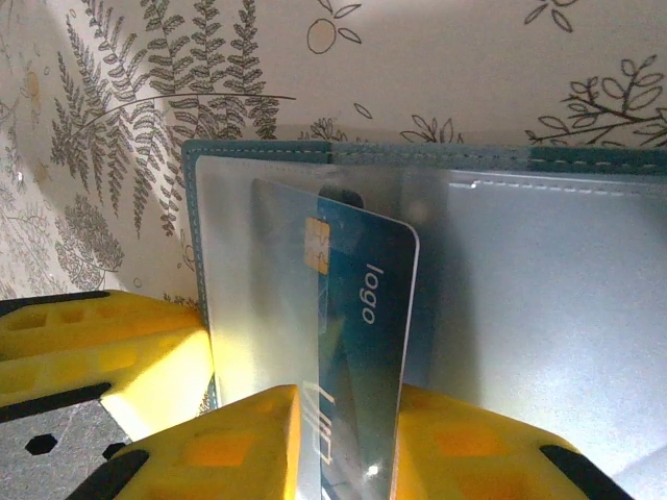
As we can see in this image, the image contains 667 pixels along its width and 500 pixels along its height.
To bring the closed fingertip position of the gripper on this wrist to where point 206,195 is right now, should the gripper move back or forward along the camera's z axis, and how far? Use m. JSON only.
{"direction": "forward", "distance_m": 0.024}

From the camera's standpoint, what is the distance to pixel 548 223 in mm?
67

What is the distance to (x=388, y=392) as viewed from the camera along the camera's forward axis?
0.08 metres

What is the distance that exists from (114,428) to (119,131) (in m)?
0.11

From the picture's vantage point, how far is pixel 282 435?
68 millimetres

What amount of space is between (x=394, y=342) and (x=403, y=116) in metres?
0.05

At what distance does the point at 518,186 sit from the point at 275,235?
2.24 inches

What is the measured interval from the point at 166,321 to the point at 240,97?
77 mm

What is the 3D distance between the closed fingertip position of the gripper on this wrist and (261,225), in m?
0.05

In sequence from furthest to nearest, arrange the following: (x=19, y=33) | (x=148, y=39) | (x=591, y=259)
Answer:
(x=19, y=33)
(x=148, y=39)
(x=591, y=259)

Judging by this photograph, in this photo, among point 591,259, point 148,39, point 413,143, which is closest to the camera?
point 591,259

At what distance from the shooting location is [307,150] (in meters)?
0.10

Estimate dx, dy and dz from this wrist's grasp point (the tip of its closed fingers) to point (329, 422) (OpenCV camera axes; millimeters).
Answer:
(-3, 6, 4)

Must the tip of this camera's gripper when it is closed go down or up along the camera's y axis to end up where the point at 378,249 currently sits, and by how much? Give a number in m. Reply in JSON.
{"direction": "up", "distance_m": 0.036}

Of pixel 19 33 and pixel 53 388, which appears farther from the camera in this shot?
pixel 19 33

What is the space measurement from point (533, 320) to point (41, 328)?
0.14m

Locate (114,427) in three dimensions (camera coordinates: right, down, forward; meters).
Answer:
(-0.057, 0.045, 0.103)

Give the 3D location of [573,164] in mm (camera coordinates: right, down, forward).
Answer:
(40, -14, 68)

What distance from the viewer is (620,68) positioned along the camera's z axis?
2.55 inches

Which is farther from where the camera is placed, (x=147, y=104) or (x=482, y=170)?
(x=147, y=104)

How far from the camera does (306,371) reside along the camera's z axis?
103mm

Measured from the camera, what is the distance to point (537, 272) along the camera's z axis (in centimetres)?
7.0

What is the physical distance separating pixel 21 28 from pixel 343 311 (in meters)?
0.22

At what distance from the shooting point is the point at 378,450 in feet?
0.28

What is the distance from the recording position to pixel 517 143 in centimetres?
7.6

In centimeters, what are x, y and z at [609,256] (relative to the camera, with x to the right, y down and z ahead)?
(4.3, 0.1, 6.3)

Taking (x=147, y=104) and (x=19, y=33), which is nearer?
(x=147, y=104)
